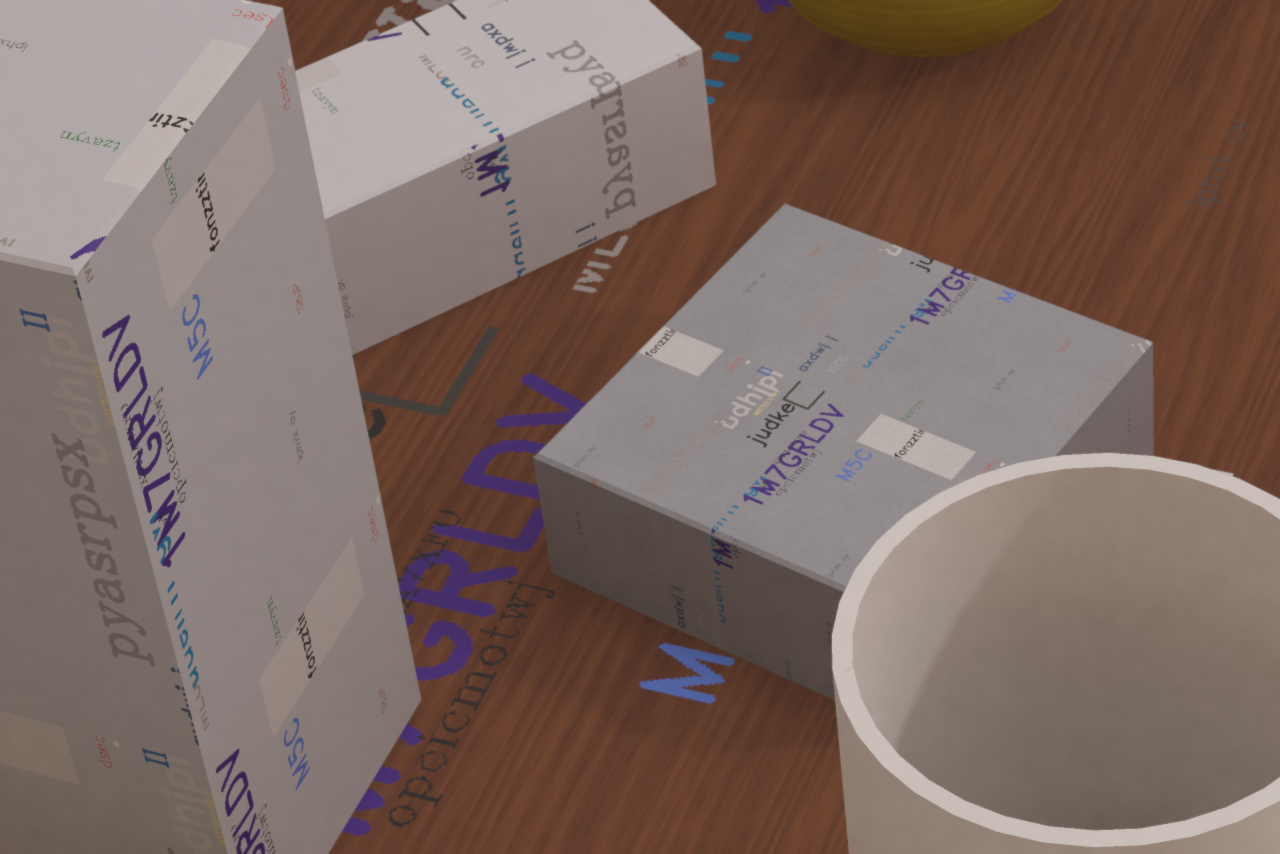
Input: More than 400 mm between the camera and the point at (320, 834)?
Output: Yep.
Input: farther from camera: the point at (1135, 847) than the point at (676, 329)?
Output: Nope.
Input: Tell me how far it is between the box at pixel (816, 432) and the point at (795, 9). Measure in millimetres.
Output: 172
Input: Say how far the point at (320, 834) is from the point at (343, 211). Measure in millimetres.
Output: 137
